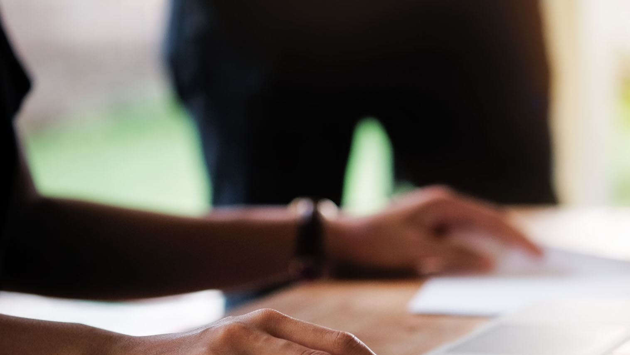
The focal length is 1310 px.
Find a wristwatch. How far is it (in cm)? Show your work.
Position in the image: (310, 237)
Edge pixels: (307, 279), (311, 199)
Apparent size = sqrt((311 - 307)^2 + (279 - 199)^2) = 80 px
Actual size: about 6.3 cm
Depth = focal length * actual size / apparent size = 1310 * 6.3 / 80 = 103.2 cm
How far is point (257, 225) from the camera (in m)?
1.031
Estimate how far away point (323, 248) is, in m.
1.047
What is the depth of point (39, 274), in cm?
95.5
